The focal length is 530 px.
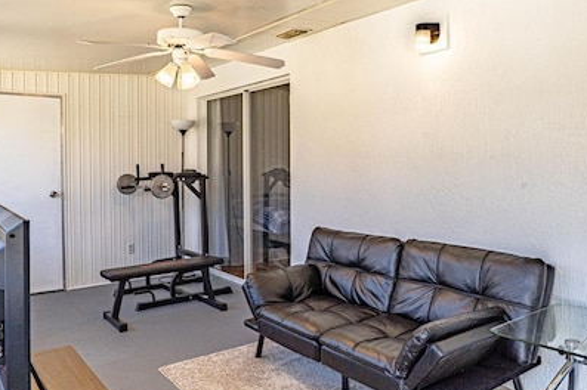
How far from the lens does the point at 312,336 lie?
9.93ft

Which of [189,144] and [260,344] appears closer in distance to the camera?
[260,344]

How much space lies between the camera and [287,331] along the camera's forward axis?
10.5 ft

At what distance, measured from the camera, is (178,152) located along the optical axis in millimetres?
6788

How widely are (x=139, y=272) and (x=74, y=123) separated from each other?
91.2 inches

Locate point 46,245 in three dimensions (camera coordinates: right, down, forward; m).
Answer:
(-2.73, 0.56, 6.03)

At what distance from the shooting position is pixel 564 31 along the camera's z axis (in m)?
2.75

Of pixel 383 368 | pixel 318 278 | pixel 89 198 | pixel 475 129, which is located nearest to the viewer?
pixel 383 368

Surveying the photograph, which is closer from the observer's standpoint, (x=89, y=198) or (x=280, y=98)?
(x=280, y=98)

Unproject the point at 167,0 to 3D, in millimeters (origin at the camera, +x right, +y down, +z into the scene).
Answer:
(-816, -1267, 3450)

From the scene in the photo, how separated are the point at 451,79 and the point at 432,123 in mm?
315

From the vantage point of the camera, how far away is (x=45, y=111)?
19.5 ft

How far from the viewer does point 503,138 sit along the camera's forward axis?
3.08 meters

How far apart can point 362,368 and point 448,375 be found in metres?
0.43

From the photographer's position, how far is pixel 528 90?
9.63 feet

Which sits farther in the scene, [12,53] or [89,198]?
[89,198]

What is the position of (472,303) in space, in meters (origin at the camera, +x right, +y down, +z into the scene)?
(0.99, 0.60, 2.93)

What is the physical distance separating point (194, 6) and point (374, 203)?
1.90m

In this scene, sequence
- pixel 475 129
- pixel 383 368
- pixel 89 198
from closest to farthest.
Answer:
pixel 383 368, pixel 475 129, pixel 89 198

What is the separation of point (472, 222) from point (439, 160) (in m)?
0.46

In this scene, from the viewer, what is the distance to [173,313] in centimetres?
482

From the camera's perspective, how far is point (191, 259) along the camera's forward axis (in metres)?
5.23

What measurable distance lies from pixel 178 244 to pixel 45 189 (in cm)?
157
